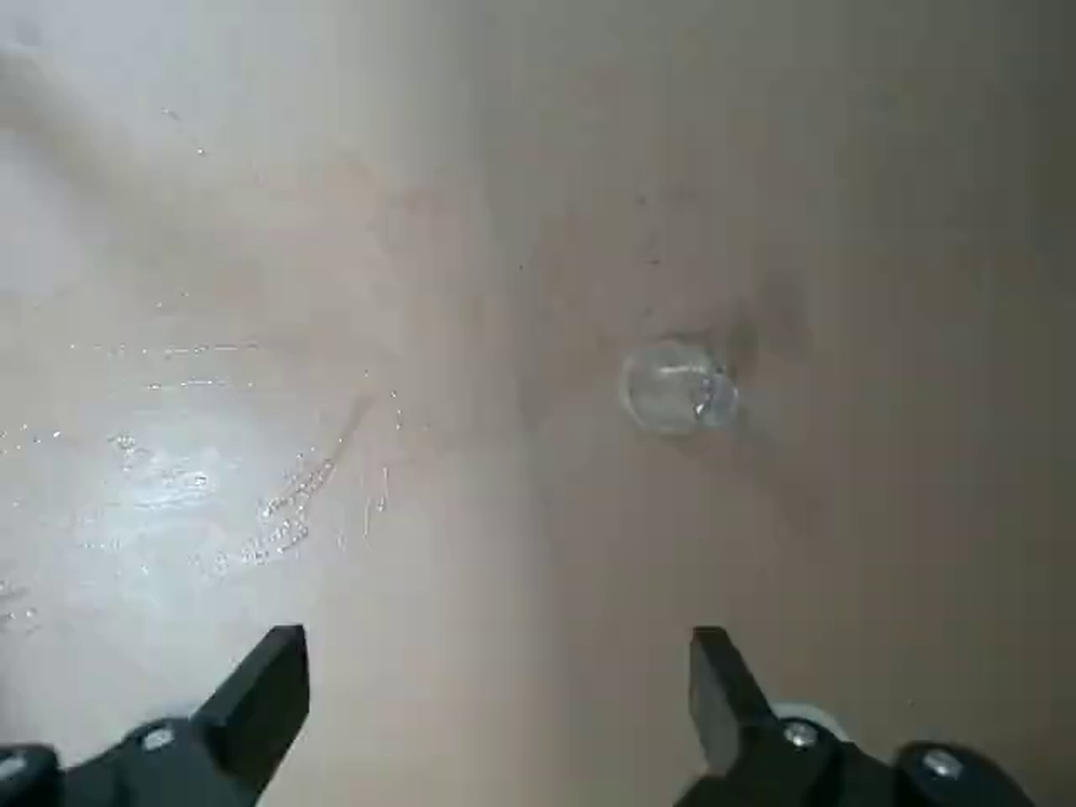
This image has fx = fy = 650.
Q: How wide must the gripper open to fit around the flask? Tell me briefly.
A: 10.8 cm, roughly.
